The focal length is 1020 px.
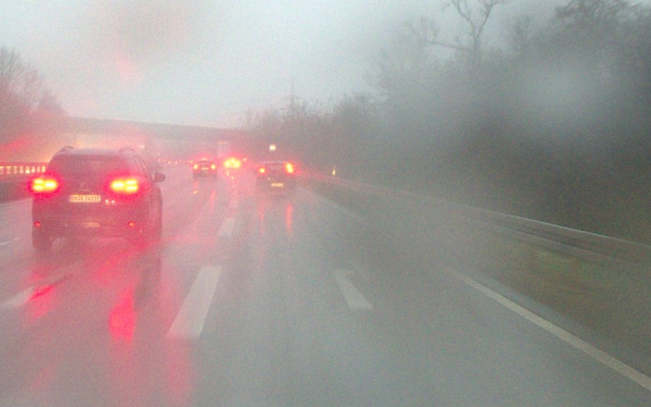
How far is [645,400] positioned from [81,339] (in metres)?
9.97

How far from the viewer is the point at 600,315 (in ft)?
33.8

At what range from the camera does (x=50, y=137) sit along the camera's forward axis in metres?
15.0

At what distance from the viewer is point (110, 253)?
49.6ft

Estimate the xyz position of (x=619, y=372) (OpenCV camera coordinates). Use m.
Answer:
(2.20, 1.20, 7.71)

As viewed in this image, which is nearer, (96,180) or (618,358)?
(618,358)

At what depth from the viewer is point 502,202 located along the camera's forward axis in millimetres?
42009

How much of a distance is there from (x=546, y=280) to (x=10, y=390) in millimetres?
8057

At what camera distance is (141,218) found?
1536 cm

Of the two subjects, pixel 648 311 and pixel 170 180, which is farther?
pixel 170 180

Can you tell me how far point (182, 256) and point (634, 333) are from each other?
7724 mm

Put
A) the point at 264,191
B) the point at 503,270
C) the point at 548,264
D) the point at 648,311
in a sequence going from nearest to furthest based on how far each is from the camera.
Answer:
the point at 648,311 < the point at 503,270 < the point at 548,264 < the point at 264,191

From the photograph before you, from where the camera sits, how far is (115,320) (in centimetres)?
1515

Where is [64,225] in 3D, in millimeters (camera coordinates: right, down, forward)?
(-3870, 311, 15089)

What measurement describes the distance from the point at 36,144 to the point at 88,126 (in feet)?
2.62

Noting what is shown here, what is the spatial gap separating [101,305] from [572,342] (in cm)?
821

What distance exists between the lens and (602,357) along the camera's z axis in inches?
326

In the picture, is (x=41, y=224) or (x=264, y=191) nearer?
(x=41, y=224)

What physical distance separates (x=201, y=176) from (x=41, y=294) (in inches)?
2229

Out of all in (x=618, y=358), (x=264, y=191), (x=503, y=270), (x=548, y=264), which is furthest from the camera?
(x=264, y=191)

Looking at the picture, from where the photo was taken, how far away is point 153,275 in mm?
15194

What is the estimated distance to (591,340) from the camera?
9.09 m

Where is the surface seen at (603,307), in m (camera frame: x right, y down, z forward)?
(2.94, 1.04, 10.84)
